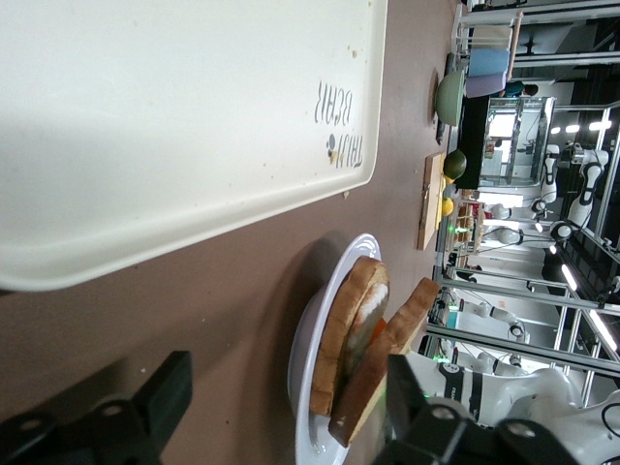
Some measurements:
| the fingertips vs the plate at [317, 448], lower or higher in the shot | Higher |
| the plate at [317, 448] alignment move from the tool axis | Right 13mm; down 120mm |
